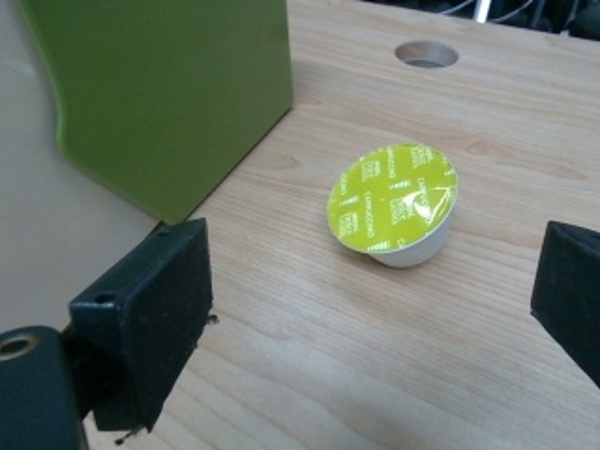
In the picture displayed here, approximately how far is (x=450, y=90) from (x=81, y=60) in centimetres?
22.9

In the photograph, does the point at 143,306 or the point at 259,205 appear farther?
the point at 259,205

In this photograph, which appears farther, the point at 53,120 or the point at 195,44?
the point at 195,44

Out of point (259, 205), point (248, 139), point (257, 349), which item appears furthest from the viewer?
point (248, 139)

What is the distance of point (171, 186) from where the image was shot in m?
0.184

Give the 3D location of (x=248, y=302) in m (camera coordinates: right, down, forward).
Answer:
(-0.021, 0.032, 0.169)

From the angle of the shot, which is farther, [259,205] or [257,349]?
[259,205]

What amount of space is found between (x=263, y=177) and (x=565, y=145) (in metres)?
0.176

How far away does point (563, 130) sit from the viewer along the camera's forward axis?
237 millimetres

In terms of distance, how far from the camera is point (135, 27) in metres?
0.142

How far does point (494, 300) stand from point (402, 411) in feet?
0.200

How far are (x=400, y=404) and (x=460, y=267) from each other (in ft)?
0.219

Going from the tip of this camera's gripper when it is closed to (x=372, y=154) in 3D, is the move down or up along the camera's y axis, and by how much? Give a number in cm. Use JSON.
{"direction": "up", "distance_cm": 3.7}

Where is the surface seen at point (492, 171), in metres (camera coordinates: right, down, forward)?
(0.105, -0.029, 0.215)

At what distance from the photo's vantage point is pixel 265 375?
14.8 cm

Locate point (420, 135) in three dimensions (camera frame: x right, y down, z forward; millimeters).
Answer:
(73, -54, 241)

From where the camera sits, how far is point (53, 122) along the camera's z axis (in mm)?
131

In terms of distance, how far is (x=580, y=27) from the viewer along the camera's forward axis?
76.8 centimetres

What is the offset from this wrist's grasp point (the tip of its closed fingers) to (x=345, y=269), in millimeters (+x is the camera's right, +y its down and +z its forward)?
(3, 13, 66)

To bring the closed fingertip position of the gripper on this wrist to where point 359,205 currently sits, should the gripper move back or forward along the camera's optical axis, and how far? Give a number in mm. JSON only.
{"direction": "forward", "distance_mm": 53}

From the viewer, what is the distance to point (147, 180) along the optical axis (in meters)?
0.170

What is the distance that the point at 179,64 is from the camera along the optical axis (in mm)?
165

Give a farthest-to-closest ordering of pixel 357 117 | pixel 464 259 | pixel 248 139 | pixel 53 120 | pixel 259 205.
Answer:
1. pixel 357 117
2. pixel 248 139
3. pixel 259 205
4. pixel 464 259
5. pixel 53 120

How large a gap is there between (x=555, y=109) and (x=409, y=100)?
95 mm

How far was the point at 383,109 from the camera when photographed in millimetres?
263

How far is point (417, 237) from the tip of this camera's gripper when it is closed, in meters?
0.042

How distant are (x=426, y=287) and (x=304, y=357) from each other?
59 mm
